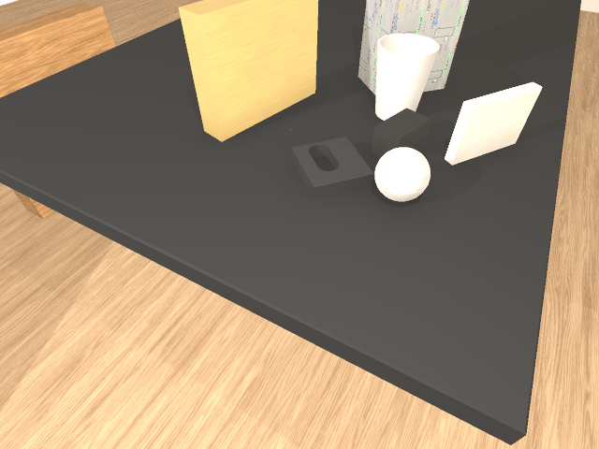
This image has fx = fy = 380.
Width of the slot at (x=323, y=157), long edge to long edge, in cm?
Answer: 2.5
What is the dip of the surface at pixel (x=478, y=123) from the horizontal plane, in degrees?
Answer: 90
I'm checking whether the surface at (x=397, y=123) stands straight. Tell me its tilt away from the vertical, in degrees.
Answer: 90
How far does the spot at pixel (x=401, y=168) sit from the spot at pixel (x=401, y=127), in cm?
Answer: 9.5
